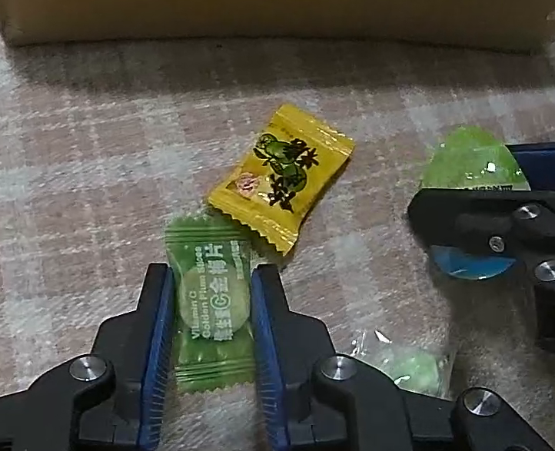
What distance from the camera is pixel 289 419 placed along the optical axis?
7.7cm

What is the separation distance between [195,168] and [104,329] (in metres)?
0.061

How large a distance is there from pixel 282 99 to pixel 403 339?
0.088 meters

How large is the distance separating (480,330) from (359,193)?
0.067m

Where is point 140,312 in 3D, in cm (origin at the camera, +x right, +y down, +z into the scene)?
(-2.9, 1.9, 9.9)

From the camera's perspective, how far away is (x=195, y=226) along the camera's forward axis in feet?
0.433

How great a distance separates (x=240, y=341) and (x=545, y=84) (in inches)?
7.66

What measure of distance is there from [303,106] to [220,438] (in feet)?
0.353

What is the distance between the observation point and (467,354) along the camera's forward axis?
151mm

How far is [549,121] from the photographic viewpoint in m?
0.199

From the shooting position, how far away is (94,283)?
0.398ft

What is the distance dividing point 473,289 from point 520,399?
4.8cm

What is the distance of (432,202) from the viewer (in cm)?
14.2

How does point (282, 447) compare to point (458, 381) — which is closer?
point (282, 447)

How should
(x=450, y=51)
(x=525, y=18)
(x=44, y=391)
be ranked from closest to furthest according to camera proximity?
(x=44, y=391)
(x=525, y=18)
(x=450, y=51)

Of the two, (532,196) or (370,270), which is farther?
(370,270)

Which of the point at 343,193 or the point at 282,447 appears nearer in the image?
the point at 282,447

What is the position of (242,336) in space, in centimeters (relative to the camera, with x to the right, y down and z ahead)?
(-0.9, 3.0, 12.6)

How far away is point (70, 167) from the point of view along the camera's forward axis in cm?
12.7

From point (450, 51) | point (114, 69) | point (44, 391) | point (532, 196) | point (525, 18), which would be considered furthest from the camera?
point (450, 51)

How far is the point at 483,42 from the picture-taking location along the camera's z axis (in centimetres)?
18.7

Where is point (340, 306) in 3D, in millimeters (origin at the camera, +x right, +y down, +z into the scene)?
(19, 25, 142)

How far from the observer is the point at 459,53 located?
19.0 centimetres
